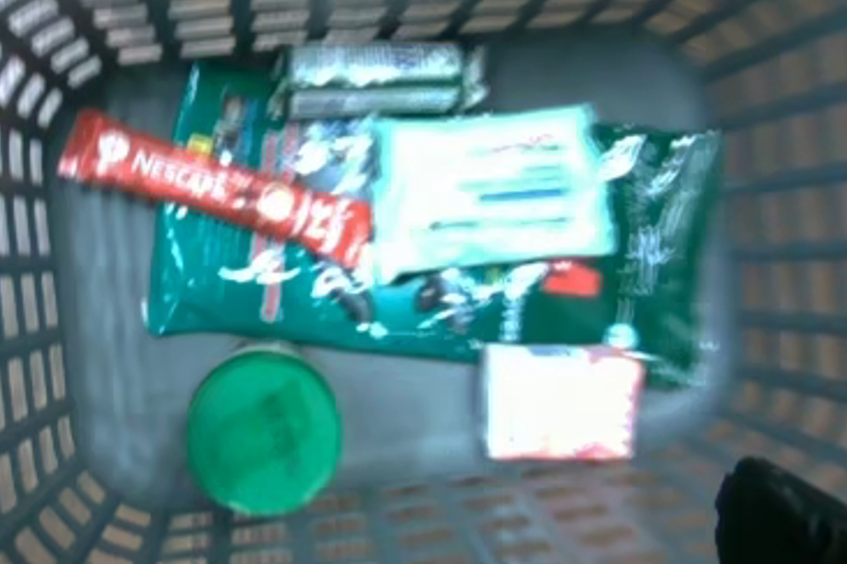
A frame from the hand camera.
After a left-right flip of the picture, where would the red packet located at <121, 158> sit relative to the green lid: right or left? Right.
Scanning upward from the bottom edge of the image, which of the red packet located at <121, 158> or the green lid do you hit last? The red packet.
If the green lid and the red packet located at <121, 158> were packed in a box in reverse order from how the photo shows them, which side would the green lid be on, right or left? Left.
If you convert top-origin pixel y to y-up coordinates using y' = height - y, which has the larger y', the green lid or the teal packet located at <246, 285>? The teal packet.
